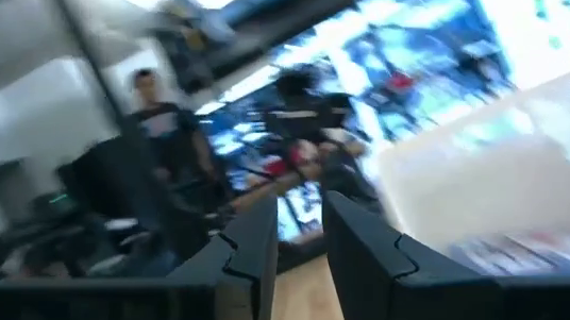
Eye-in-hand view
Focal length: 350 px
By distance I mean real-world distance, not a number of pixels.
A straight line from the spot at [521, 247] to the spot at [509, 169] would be 0.1 m long.
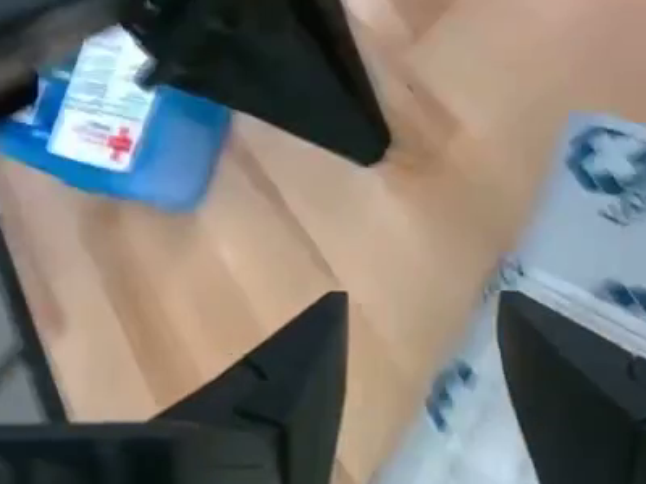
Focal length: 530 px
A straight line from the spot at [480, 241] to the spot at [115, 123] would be 0.2 m long.
